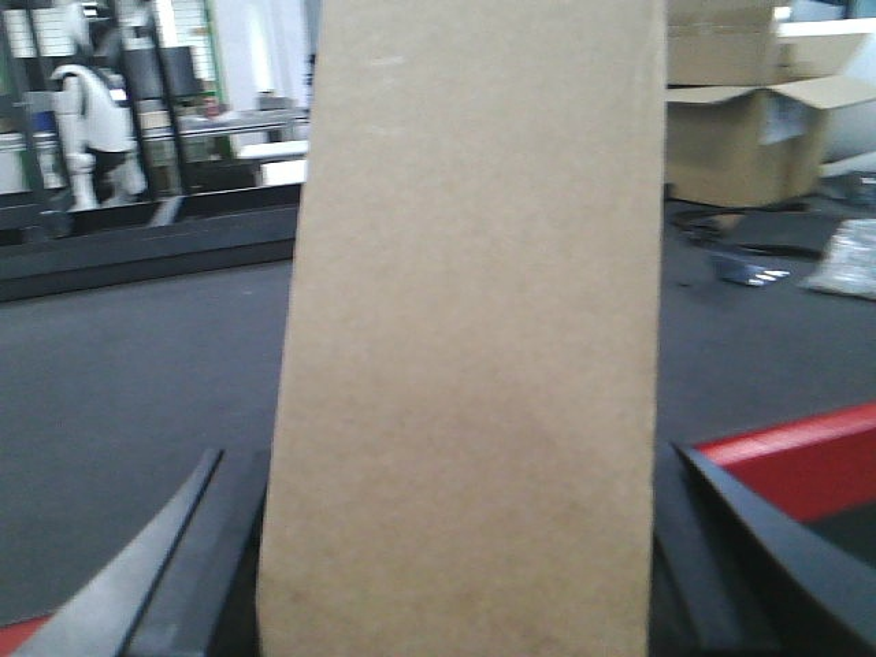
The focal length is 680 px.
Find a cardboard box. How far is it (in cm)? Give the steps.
Position in the image: (472, 274)
Edges: (287, 322), (657, 335)
Apparent size = sqrt((657 - 287)^2 + (335 - 322)^2) = 370 px
Actual size: about 4.9 cm
Distance = focal length * actual size / apparent size = 680 * 4.9 / 370 = 9.0 cm
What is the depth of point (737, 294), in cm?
90.9
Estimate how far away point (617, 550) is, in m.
0.084
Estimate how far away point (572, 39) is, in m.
0.092
